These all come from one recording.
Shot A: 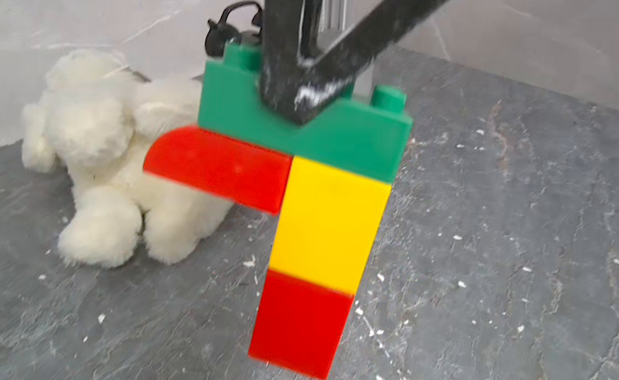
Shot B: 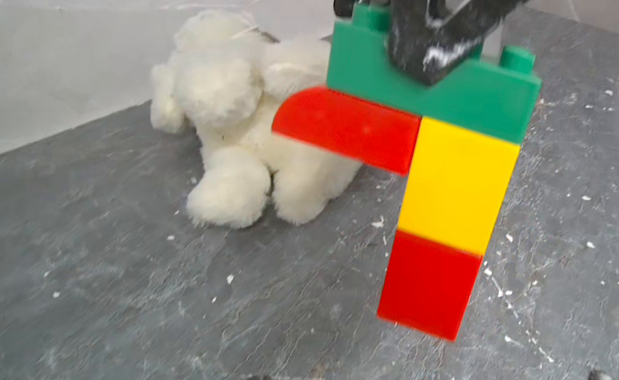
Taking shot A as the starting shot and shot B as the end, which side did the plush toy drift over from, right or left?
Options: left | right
left

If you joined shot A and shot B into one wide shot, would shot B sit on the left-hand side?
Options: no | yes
yes

